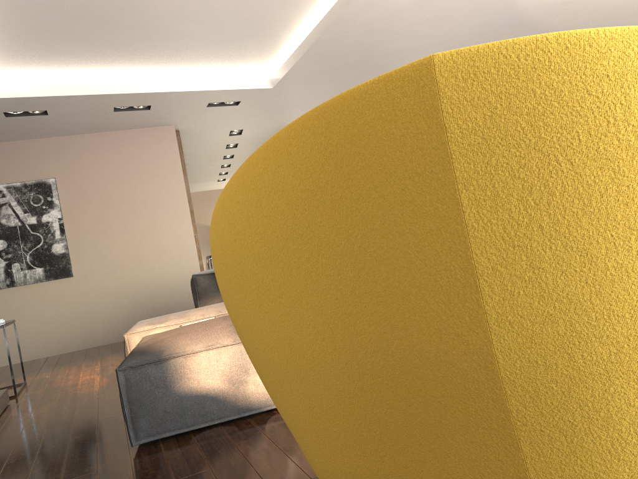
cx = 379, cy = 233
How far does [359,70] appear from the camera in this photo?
590 cm

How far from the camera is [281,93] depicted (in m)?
6.27

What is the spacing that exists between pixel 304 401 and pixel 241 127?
6990 mm

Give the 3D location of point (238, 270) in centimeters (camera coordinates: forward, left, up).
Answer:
(106, 27, -7)

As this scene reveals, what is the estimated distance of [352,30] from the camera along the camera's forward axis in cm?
469

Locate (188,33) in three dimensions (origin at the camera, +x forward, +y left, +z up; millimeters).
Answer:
(4624, 1608, 1691)

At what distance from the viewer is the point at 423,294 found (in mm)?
814

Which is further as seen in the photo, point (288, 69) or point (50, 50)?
point (288, 69)

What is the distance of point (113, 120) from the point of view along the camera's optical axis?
20.1 feet

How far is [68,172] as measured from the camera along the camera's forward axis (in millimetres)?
6435

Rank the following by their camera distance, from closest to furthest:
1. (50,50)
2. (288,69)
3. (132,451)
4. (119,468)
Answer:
(119,468)
(132,451)
(50,50)
(288,69)

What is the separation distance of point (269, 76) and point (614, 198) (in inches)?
230

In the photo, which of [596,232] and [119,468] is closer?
[596,232]

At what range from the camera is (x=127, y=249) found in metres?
6.59

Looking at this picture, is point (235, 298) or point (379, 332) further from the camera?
point (235, 298)

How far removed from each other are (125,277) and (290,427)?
19.9ft

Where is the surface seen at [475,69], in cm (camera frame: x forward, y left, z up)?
(72, -13, 22)

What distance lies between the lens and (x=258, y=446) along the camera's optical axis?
2231mm

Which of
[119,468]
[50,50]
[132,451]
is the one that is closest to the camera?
[119,468]

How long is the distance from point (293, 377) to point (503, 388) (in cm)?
43

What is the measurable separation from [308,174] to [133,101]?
5468mm

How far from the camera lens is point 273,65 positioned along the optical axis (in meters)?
5.82

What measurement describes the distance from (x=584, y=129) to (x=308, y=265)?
1.56 ft
